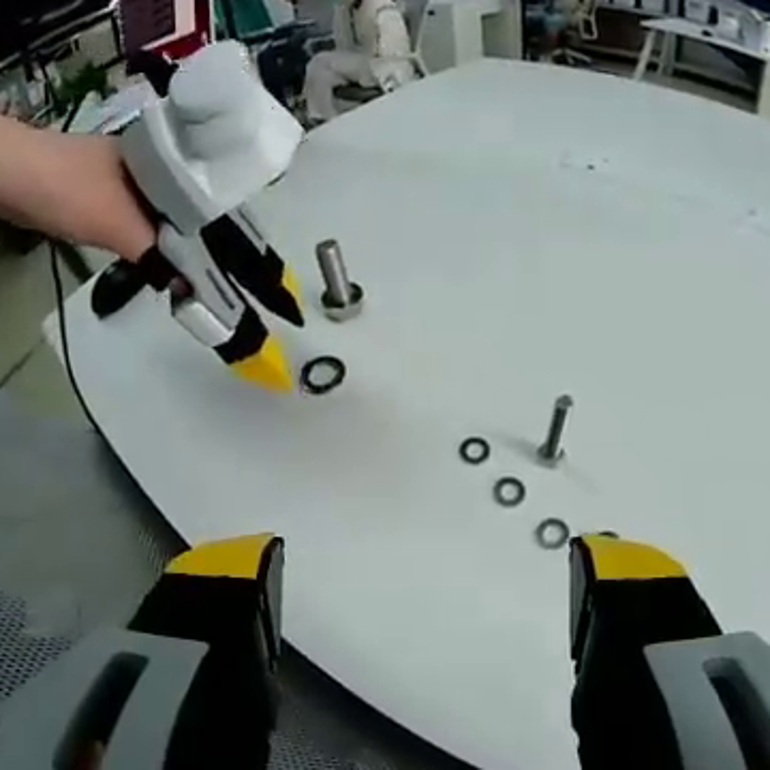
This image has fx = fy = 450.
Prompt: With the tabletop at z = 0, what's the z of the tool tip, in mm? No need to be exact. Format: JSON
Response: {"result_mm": 118}

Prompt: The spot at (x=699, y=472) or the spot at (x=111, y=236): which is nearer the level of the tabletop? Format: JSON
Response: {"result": "spot at (x=699, y=472)"}

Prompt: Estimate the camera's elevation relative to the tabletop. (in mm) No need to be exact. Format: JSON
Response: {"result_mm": 249}

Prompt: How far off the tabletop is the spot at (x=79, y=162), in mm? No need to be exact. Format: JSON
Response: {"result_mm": 211}

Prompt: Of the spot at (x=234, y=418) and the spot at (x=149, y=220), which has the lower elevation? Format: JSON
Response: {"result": "spot at (x=234, y=418)"}

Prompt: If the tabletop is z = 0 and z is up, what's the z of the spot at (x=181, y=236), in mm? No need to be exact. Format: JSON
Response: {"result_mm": 155}

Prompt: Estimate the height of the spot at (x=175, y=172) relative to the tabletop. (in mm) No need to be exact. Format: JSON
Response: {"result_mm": 191}

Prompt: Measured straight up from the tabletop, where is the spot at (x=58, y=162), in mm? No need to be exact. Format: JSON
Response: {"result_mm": 217}

